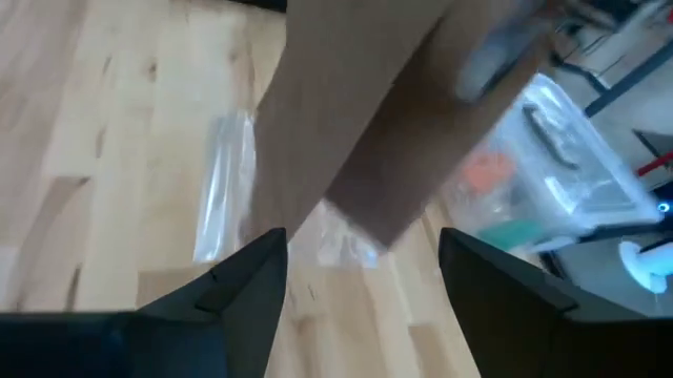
Prompt: In this image, how far are the gripper's fingertips from the bandage at x=225, y=191? Tell me briefly.
Response: 309mm from the fingertips.

